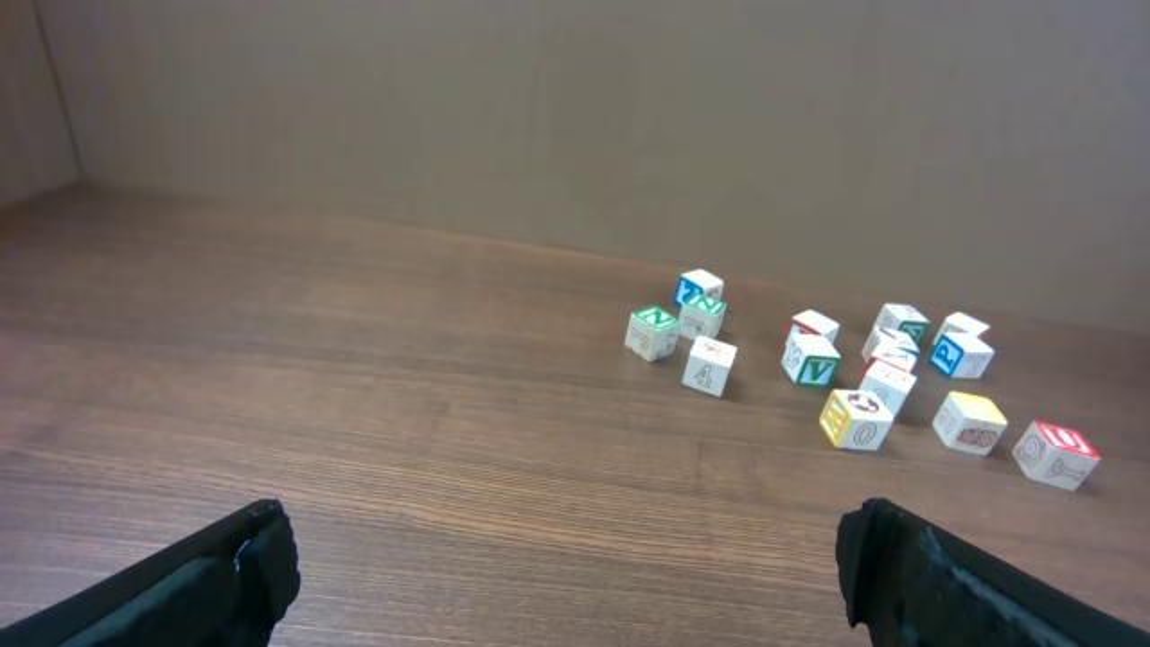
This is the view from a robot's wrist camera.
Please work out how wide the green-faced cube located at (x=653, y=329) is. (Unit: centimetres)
3.9 centimetres
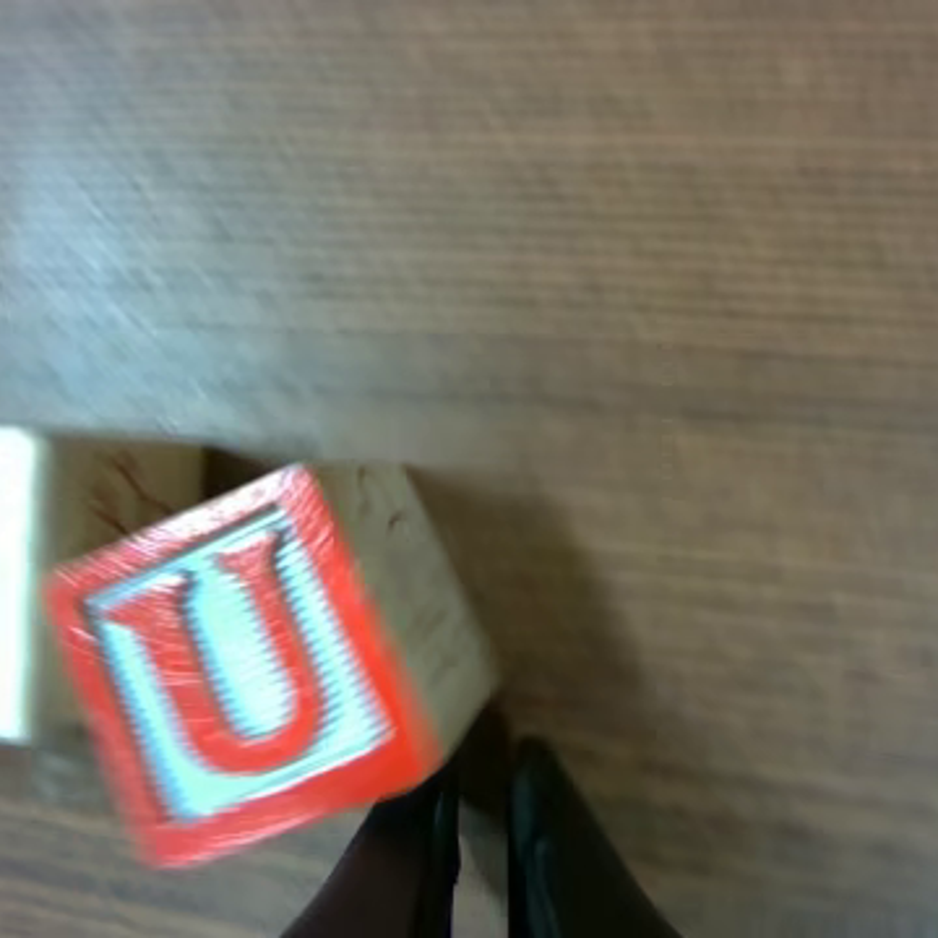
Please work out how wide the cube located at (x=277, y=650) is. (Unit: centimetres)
3.8 centimetres
